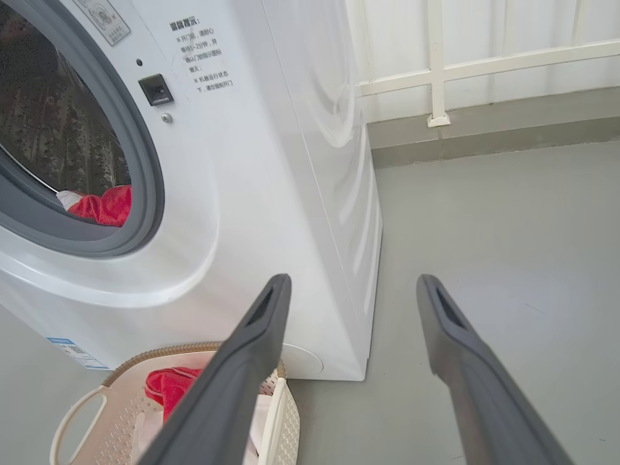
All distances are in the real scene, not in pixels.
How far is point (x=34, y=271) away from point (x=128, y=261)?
The distance is about 17.8 centimetres.
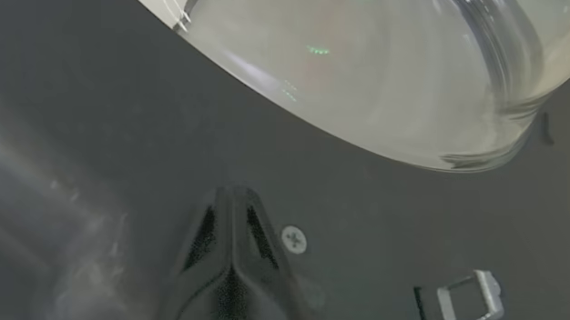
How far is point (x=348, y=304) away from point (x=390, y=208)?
The distance is about 3.7 centimetres.
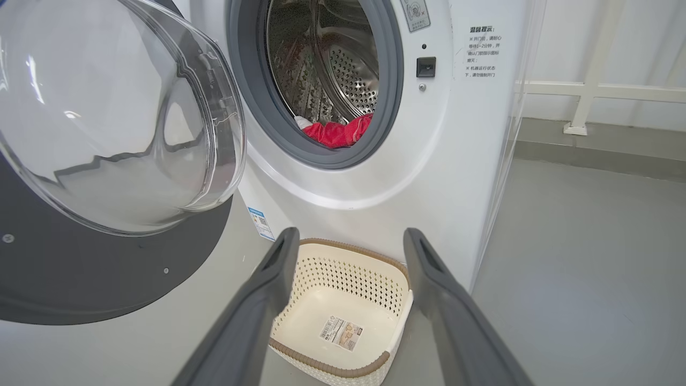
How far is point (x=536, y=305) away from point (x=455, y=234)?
The distance is about 32.3 centimetres.
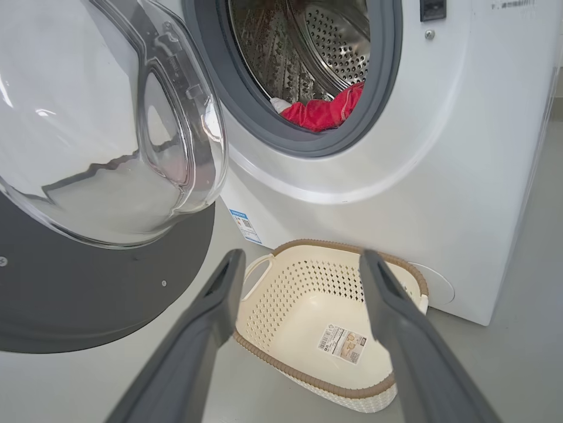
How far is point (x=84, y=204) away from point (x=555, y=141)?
The distance is about 109.6 centimetres.
